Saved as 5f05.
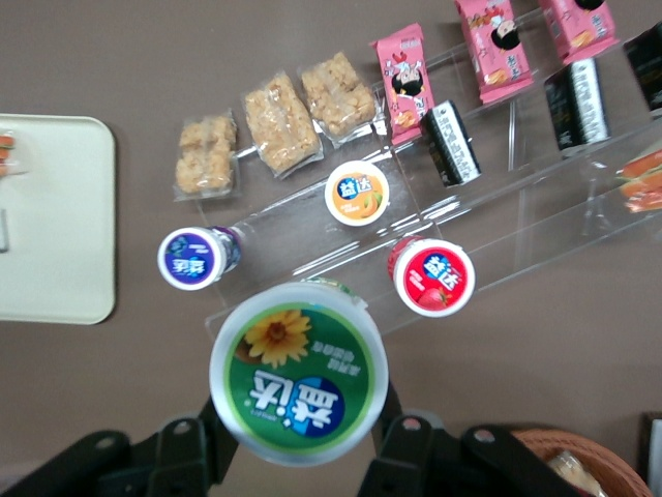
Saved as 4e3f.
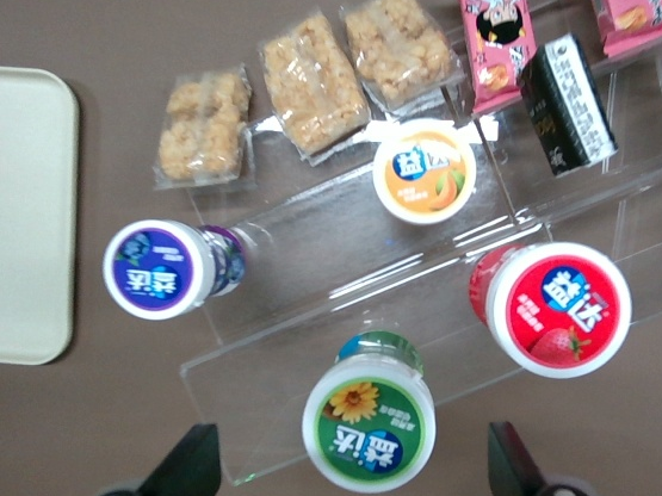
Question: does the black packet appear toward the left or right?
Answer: right

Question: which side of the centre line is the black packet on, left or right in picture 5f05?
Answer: right

